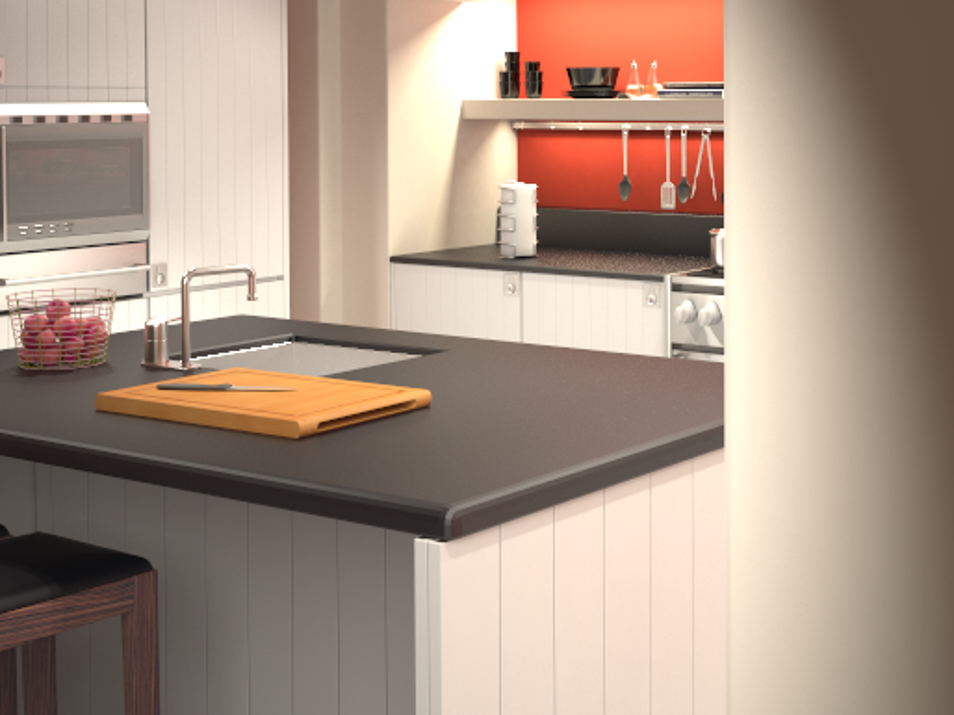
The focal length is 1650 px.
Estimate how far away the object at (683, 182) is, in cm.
687.2
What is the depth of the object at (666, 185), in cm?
697.3
